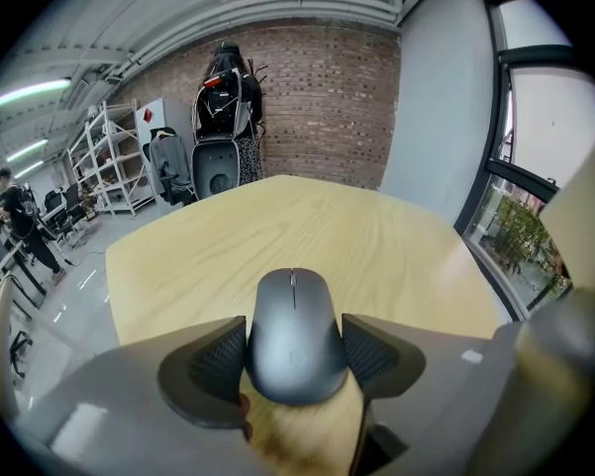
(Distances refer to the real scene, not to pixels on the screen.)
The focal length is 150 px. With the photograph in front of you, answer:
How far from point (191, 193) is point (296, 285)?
5.145 feet

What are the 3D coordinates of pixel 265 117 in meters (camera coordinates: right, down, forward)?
(-0.374, -1.478, 1.525)

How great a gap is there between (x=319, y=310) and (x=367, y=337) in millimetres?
36

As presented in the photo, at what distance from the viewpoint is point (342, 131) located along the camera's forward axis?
1549 mm

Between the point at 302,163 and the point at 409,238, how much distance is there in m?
1.88

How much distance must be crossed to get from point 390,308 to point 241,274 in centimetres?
15.4

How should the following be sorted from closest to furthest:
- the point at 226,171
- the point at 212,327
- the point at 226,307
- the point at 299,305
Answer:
the point at 212,327 < the point at 299,305 < the point at 226,307 < the point at 226,171

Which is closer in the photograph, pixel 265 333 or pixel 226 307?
pixel 265 333

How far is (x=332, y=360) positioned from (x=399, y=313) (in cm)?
8.9

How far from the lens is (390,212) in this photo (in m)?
0.32

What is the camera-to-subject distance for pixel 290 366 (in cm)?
6.5

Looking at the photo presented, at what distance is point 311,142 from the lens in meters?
1.67

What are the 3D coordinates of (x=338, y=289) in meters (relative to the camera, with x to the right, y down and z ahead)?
(0.040, 0.051, 0.140)

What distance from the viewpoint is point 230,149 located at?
0.76 m

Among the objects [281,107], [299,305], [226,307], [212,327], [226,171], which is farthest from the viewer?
[281,107]

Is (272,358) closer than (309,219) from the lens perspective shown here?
Yes

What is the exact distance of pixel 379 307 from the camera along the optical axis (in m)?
0.12

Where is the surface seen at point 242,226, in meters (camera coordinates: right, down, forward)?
(-0.090, -0.020, 0.233)

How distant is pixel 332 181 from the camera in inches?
76.16

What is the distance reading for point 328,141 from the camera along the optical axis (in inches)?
64.48

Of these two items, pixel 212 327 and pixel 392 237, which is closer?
pixel 212 327

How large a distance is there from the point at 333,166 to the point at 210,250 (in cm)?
197.6

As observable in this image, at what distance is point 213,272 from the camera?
0.15 meters
